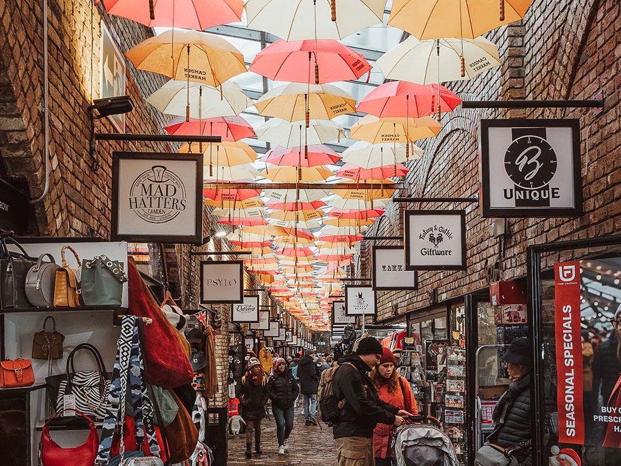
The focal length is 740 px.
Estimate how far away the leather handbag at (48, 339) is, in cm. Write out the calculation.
Opposite edges: (48, 317), (48, 360)
Physical size ≈ 22.0 cm
Size in the image = 360 − 317 = 43 px
Depth = focal length × physical size / size in the image = 740 × 22.0 / 43 = 378.6 cm
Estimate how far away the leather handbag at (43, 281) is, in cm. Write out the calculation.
Opposite edges: (46, 254), (39, 307)
Physical size ≈ 25.9 cm
Size in the image = √((46 − 39)² + (307 − 254)²) = 53 px
Depth = focal length × physical size / size in the image = 740 × 25.9 / 53 = 361.6 cm
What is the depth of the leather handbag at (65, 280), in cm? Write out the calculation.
Opposite edges: (65, 246), (65, 307)
Physical size ≈ 29.9 cm
Size in the image = 307 − 246 = 61 px
Depth = focal length × physical size / size in the image = 740 × 29.9 / 61 = 362.7 cm
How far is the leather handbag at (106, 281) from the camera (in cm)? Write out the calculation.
Opposite edges: (102, 255), (102, 307)
Physical size ≈ 25.5 cm
Size in the image = 307 − 255 = 52 px
Depth = focal length × physical size / size in the image = 740 × 25.5 / 52 = 362.9 cm
